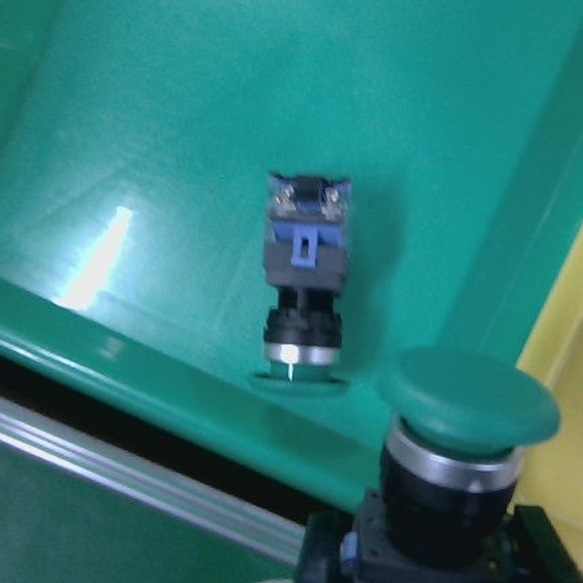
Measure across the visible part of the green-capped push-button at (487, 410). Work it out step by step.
Physical size ≈ 4.0 cm
Edge pixels: (380, 377), (555, 432)
Apparent size = √((555 - 380)² + (432 - 377)²) = 183 px
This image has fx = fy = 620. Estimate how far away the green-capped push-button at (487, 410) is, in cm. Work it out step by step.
Distance = focal length × physical size / apparent size = 620 × 4.0 / 183 = 13.6 cm
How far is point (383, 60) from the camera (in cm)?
24.9
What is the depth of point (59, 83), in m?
0.247
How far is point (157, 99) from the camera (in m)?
0.250
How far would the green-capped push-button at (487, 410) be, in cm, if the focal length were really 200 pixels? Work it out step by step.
Distance = focal length × physical size / apparent size = 200 × 4.0 / 183 = 4.4 cm
